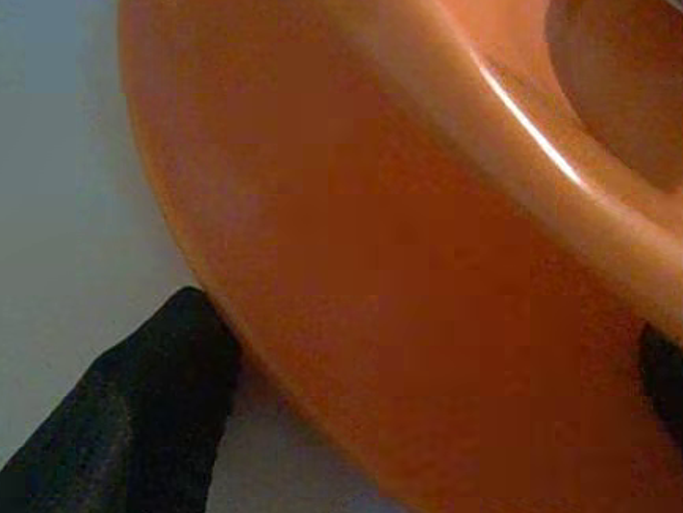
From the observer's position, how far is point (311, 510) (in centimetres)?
8.3

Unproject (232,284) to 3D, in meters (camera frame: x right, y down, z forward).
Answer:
(-0.016, 0.004, 0.093)

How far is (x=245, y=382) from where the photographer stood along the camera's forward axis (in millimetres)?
90

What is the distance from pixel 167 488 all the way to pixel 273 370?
2.1cm

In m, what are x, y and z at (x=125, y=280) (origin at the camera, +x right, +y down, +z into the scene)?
(-0.034, 0.004, 0.102)

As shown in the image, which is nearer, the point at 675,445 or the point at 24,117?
the point at 675,445

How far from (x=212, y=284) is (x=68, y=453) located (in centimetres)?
3.5

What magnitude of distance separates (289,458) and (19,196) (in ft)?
0.241

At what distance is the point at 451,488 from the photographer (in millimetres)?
79

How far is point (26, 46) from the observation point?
0.145m

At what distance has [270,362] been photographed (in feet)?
0.289

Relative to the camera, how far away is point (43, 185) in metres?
0.121

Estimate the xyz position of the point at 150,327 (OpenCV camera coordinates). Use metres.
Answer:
(-0.024, 0.009, 0.081)

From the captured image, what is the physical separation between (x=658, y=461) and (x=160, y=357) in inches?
2.52

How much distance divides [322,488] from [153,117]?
7.0 centimetres

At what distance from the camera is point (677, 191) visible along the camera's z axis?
4.00 inches

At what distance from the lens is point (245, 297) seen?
92 mm

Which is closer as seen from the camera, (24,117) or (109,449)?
(109,449)

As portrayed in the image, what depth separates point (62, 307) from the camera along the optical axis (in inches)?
4.16

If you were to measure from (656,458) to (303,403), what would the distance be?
47 mm
